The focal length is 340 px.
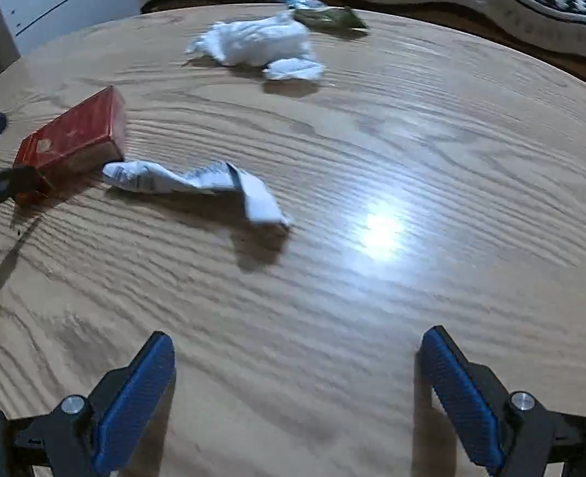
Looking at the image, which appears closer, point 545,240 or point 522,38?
point 545,240

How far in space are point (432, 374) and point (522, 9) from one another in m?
0.91

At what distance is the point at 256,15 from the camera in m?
0.30

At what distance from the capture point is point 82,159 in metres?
0.17

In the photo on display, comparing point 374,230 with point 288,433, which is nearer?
point 288,433

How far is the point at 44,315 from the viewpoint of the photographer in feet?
0.43

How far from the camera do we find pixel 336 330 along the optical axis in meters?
0.12

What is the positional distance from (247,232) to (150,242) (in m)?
0.05

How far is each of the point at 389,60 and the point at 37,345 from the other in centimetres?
29.6

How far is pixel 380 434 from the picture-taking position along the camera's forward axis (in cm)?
9.9

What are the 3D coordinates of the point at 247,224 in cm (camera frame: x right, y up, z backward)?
(-2.1, 0.7, -15.1)

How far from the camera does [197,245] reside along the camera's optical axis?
14.7cm

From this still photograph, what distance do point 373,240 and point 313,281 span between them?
0.107ft

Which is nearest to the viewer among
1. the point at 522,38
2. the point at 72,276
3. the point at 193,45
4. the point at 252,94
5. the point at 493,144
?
the point at 72,276

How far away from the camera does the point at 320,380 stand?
112 mm

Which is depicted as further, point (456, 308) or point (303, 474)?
point (456, 308)

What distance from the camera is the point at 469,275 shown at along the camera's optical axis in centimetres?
12.9

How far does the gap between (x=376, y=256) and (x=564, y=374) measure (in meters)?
0.10

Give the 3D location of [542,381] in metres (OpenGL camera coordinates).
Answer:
(0.102, -0.058, -0.100)

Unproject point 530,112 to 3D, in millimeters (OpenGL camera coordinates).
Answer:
(177, 95, -191)

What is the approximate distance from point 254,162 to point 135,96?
14.0 centimetres

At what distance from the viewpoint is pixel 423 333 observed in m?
0.12

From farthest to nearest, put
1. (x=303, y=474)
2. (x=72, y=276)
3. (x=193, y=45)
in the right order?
(x=193, y=45), (x=72, y=276), (x=303, y=474)
